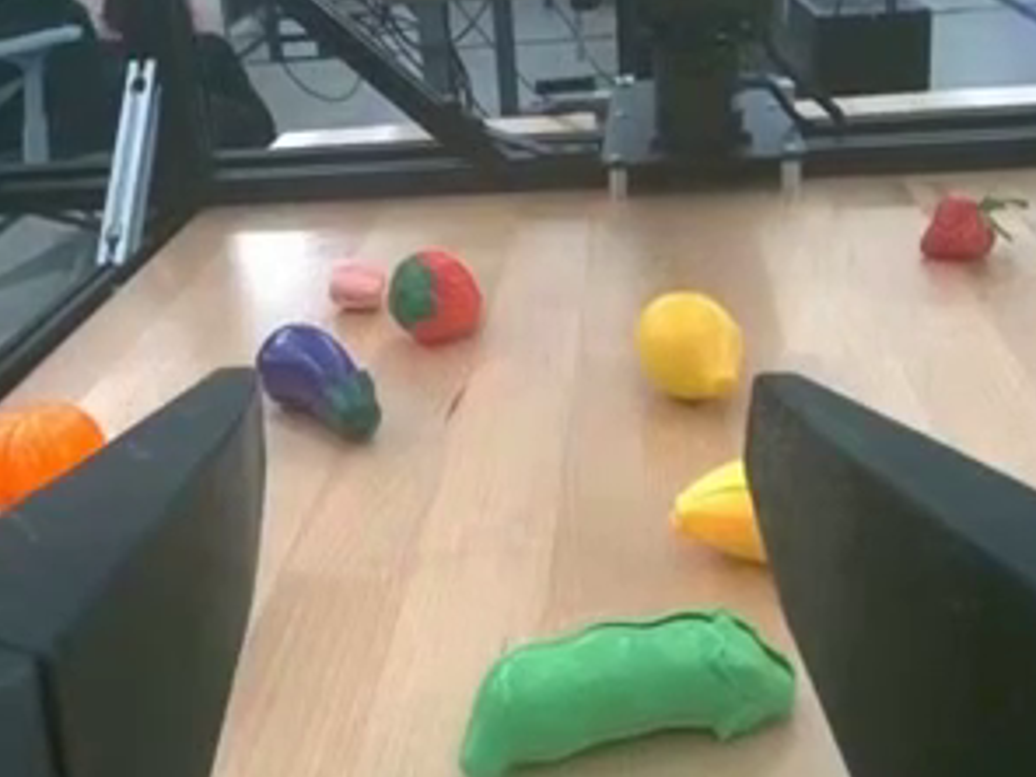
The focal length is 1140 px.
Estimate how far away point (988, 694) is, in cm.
7.2
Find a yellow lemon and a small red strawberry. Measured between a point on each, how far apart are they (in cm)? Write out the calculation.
Yellow lemon: at (684, 334), depth ≈ 46.9 cm
Small red strawberry: at (964, 232), depth ≈ 57.9 cm
Difference across the image ≈ 17.6 cm
Depth difference = 57.9 - 46.9 = 11.0 cm
Straight-line distance = sqrt(difference across the image^2 + depth difference^2) = sqrt(17.6^2 + 11.0^2) = 20.8 cm
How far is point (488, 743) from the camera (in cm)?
29.9
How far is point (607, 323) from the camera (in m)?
0.56
